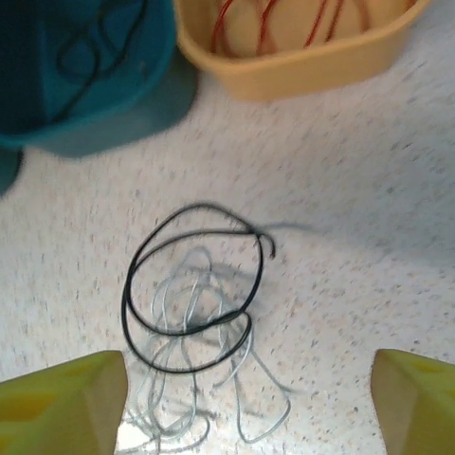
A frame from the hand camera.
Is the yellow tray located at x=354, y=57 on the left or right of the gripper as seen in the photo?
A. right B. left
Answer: A
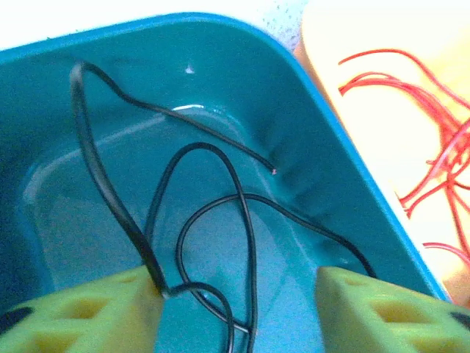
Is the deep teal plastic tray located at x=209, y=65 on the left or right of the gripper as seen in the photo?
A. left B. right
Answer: A
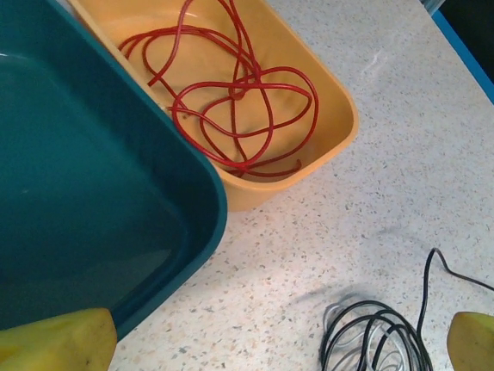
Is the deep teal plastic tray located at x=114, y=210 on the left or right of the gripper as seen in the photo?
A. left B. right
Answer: A
